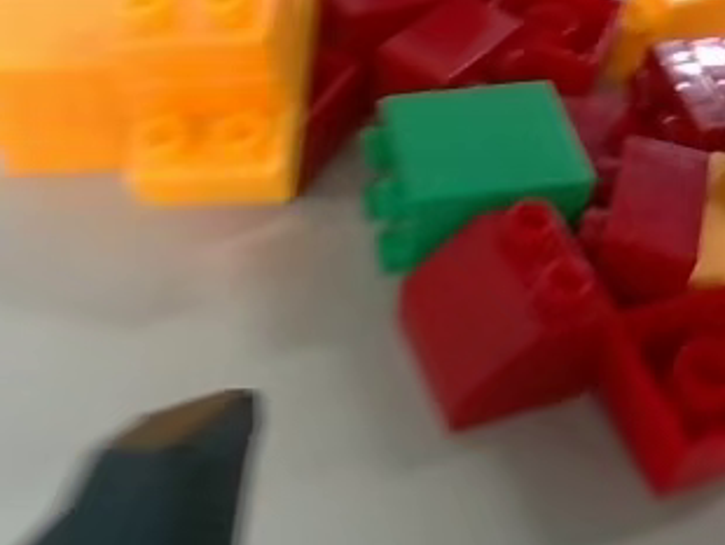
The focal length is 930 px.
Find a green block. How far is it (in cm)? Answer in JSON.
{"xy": [457, 155], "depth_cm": 17.7}
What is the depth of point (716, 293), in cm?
16.8
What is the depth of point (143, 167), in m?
0.18
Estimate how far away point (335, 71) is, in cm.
20.8
